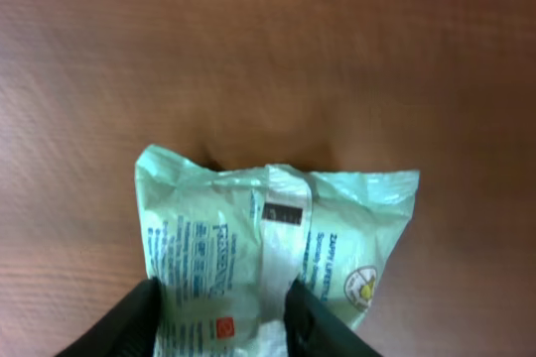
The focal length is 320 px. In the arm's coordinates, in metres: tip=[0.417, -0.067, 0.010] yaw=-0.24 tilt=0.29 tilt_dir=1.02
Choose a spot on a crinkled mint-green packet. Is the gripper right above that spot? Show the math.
Crinkled mint-green packet: at (249, 229)
Going straight down, the gripper lands at: (220, 295)
Error right in the image: about 0.008 m
Error up in the image: about 0.021 m
Image right, in the arm's axes = (cos(yaw), sin(yaw)) = (cos(-0.24), sin(-0.24)) = (0.971, -0.238)
Image up, in the arm's axes = (-sin(yaw), cos(yaw)) = (0.238, 0.971)
Move = error right * image right + error up * image up = 0.008 * (0.971, -0.238) + 0.021 * (0.238, 0.971) = (0.013, 0.018) m
New position = tip + move = (0.417, -0.067) + (0.013, 0.018) = (0.430, -0.049) m
Distance to move = sqrt(0.013^2 + 0.018^2) = 0.022 m
Lined up (within 0.02 m)? 0.022 >= 0.02, so no
